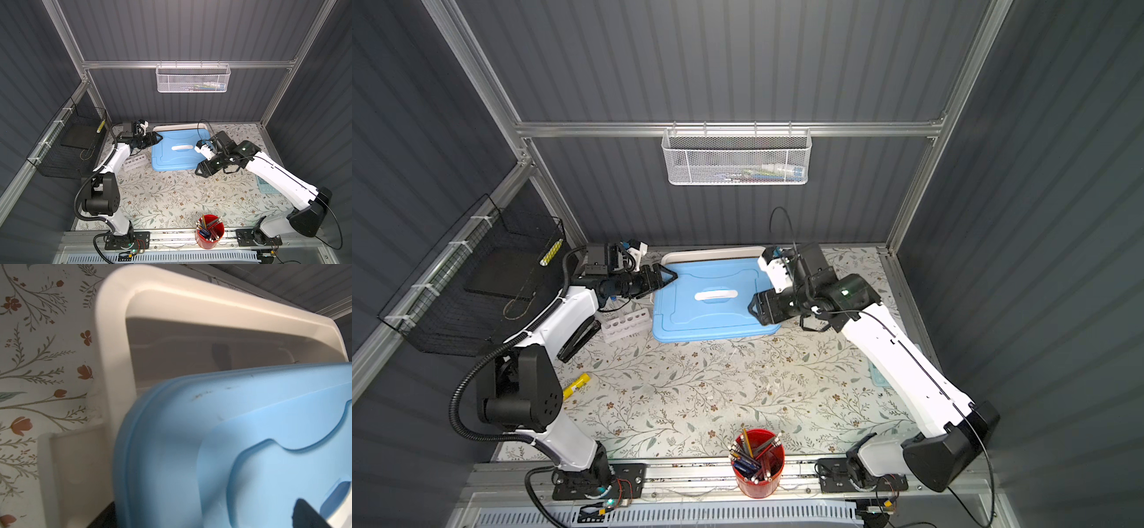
The sideways correction needed to align the end effector with the lid near [264, 463] is 3.4 centimetres right.
Counting only the direction the gripper points, the lid near [264, 463] is ahead of the jaw tips by 2.9 centimetres.
